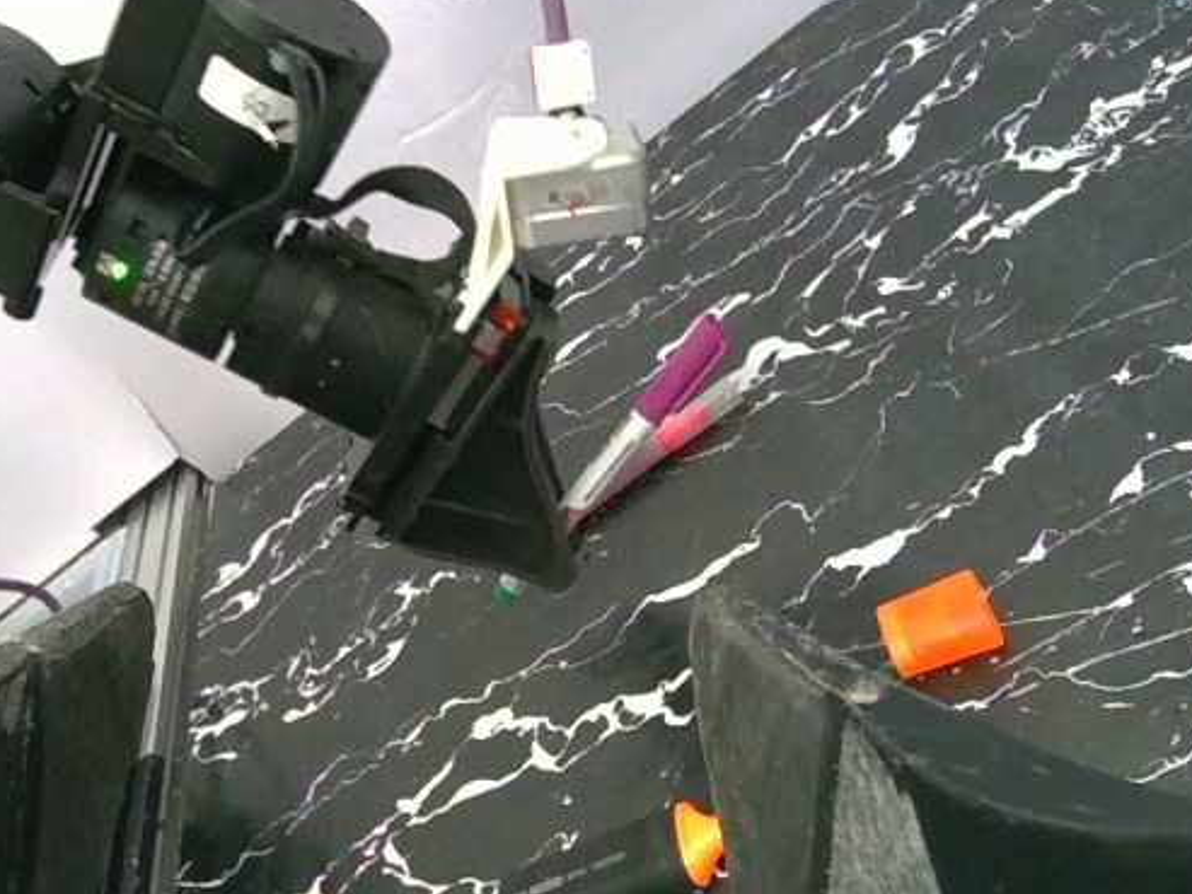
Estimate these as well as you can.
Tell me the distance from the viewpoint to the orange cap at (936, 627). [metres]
0.314
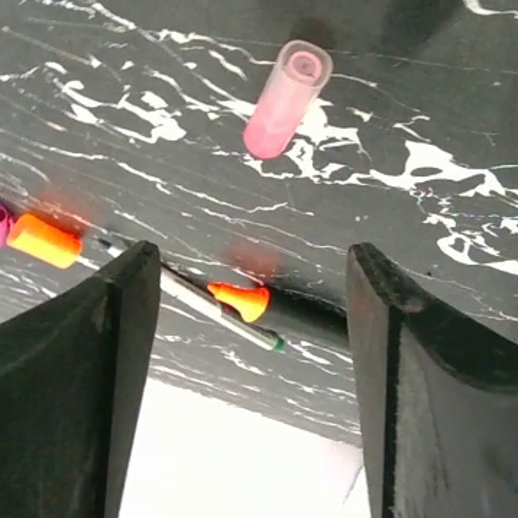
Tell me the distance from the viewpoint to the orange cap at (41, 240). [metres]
0.311
